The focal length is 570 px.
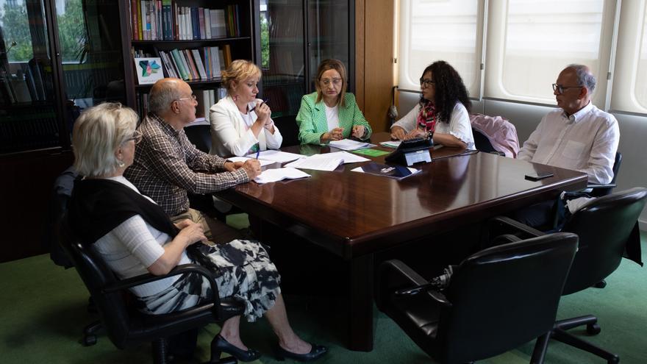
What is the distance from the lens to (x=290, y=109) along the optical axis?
16.3 feet

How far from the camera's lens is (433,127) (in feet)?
11.9

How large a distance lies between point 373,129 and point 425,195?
121 inches

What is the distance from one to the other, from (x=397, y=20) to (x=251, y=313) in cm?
403

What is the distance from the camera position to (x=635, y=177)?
3938 millimetres

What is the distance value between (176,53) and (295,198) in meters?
2.40

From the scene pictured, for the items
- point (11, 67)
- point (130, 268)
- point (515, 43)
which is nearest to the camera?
point (130, 268)

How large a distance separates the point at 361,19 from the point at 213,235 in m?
3.02

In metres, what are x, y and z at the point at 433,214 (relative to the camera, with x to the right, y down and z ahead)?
(0.41, 0.12, 2.12)

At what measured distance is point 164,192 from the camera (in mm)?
2633

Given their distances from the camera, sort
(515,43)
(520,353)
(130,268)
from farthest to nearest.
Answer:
(515,43), (520,353), (130,268)

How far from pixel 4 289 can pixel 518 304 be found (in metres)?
2.86

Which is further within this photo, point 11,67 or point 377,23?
point 377,23

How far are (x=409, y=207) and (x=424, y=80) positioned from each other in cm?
164

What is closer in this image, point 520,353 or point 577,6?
point 520,353

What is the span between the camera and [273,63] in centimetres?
473

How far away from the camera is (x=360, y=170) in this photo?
9.29ft

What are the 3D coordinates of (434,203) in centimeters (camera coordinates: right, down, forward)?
(44, 8, 227)

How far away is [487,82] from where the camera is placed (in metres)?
4.72

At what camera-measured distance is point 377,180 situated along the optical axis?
104 inches

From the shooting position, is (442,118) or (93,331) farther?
(442,118)

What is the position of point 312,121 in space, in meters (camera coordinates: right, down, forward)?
(-0.07, -0.40, 3.83)

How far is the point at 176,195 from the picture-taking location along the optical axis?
2.69 m
